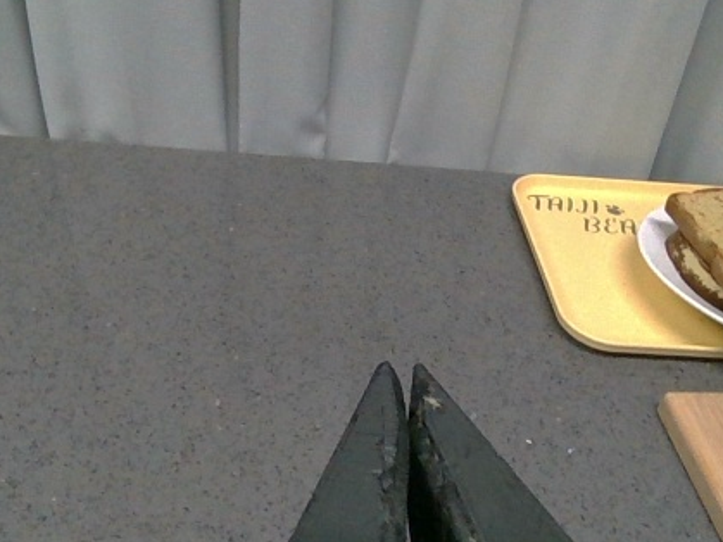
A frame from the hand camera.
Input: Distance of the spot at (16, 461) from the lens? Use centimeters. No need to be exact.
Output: 36
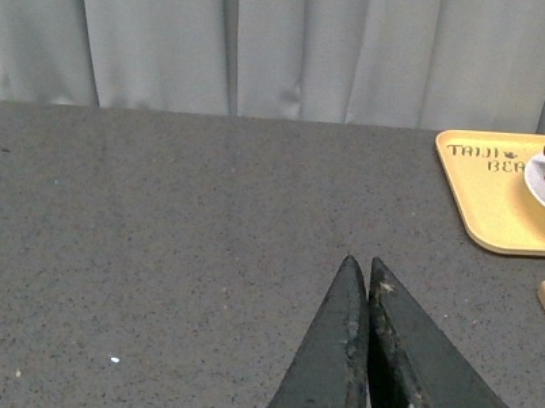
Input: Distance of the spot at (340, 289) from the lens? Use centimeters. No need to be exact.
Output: 9
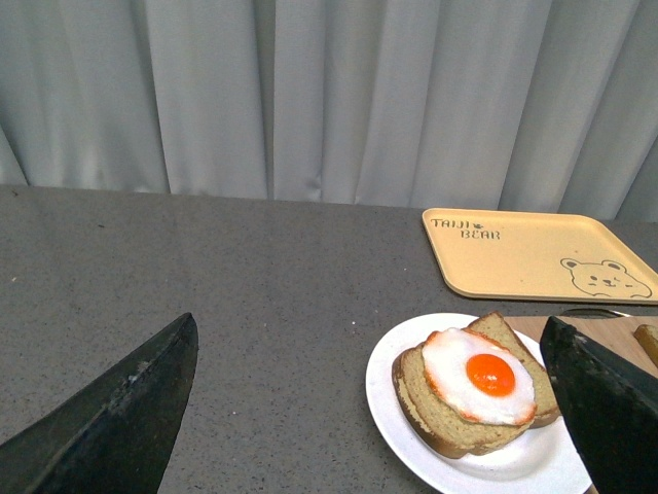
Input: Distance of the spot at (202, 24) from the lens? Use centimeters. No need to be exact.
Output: 58
